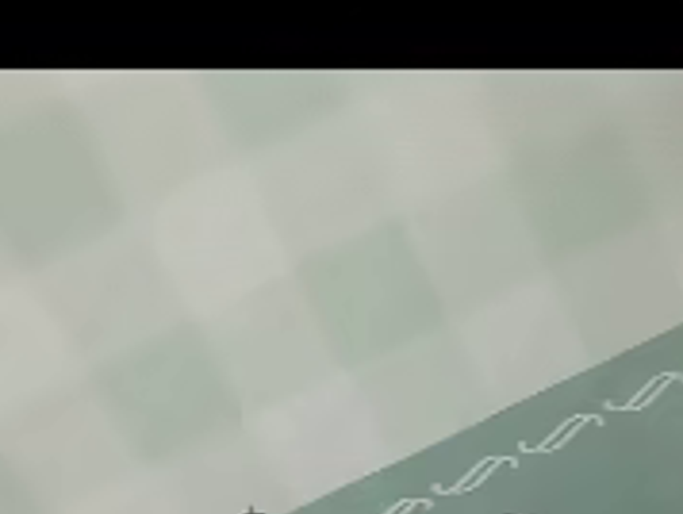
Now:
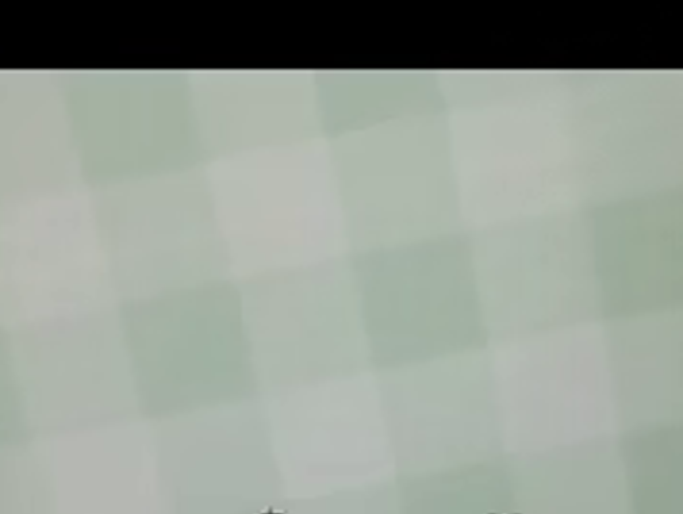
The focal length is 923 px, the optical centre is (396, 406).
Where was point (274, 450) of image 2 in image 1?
[164, 273]
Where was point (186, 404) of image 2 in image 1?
[60, 248]
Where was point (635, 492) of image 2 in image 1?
[538, 225]
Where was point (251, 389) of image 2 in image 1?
[122, 215]
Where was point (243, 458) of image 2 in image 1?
[136, 289]
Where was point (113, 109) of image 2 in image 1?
out of view
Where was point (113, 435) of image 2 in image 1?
out of view
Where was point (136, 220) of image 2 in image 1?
out of view
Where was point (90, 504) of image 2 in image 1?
out of view
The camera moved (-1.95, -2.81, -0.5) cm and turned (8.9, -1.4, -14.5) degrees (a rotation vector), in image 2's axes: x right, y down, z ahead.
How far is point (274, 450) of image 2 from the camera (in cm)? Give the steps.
Same point in image 1: (164, 273)
Lens distortion: small
Corrected for the turn = (164, 273) rotated by (-8.9, 1.4, 14.5) degrees = (213, 366)
Parallax in y = 366 − 450 = -84 px
Pixels from centre = 366 − 406 = -40 px
Depth = (focal length × move down − pixels from centre × move ahead) ÷ parallax = (923 × (-2.81) − (-40) × (-0.5)) ÷ (-84) = (-2593.63 − 20) ÷ (-84) = -2613.63 ÷ (-84) = 31.1 cm
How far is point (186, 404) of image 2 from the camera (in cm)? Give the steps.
Same point in image 1: (60, 248)
Lens distortion: small
Corrected for the turn = (60, 248) rotated by (-8.9, 1.4, 14.5) degrees = (123, 318)
Parallax in y = 318 − 404 = -86 px
Pixels from centre = 318 − 406 = -88 px
Depth = (focal length × move down − pixels from centre × move ahead) ÷ parallax = (923 × (-2.81) − (-88) × (-0.5)) ÷ (-86) = (-2593.63 − 44) ÷ (-86) = -2637.63 ÷ (-86) = 30.7 cm
